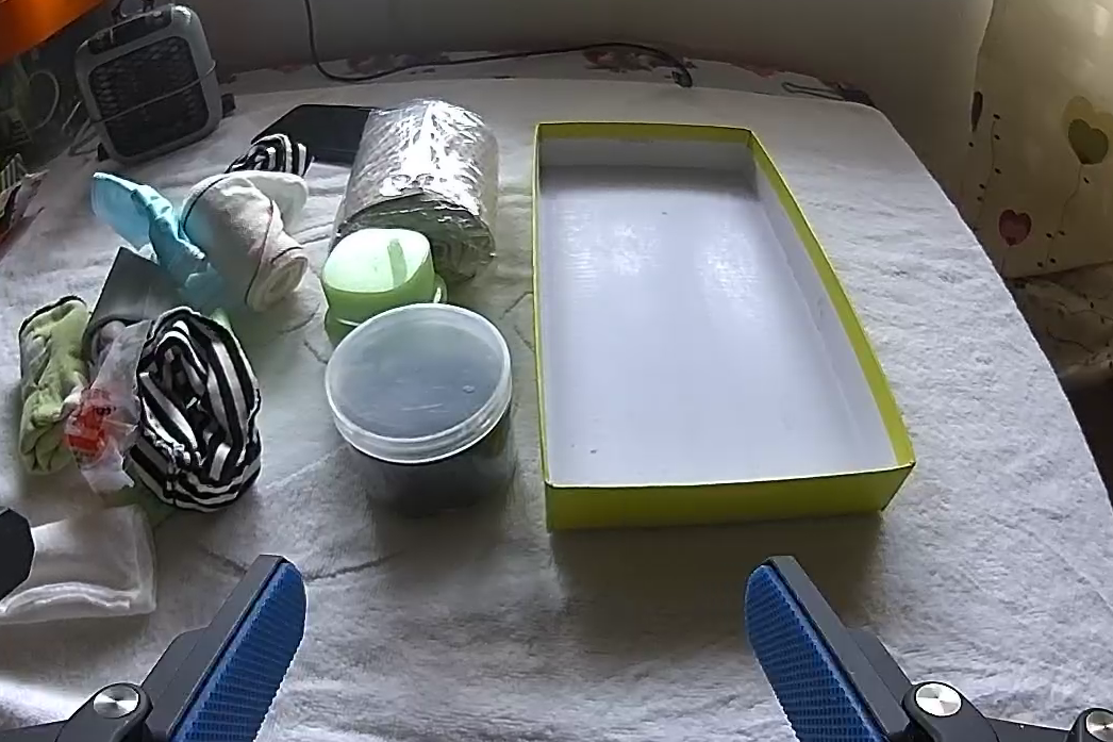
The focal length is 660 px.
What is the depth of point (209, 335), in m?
0.278
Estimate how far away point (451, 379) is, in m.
0.235
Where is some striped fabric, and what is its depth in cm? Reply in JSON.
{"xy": [195, 454], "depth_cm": 24.8}
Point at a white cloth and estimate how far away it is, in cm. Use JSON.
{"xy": [95, 564], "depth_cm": 22.9}
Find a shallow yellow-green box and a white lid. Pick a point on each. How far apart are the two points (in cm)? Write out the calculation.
Shallow yellow-green box: at (710, 377), depth ≈ 30.2 cm
White lid: at (419, 377), depth ≈ 23.6 cm
Gap in the image plane ≈ 12.7 cm
Depth gap = 30.2 - 23.6 = 6.6 cm
Straight-line distance = sqrt(gap in the image plane^2 + depth gap^2) = sqrt(12.7^2 + 6.6^2) = 14.3 cm
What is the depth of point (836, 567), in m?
0.237
